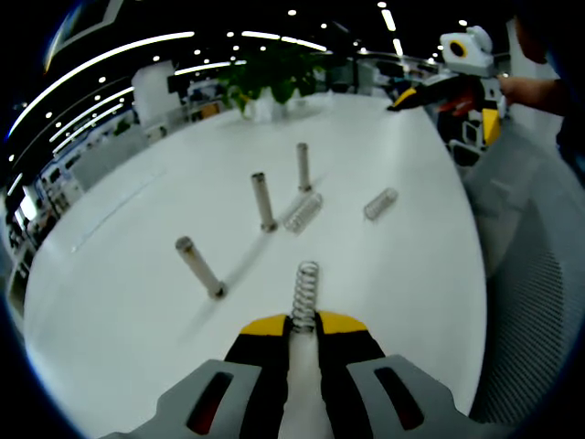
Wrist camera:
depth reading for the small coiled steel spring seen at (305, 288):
13.2cm
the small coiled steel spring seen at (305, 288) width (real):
1.6cm
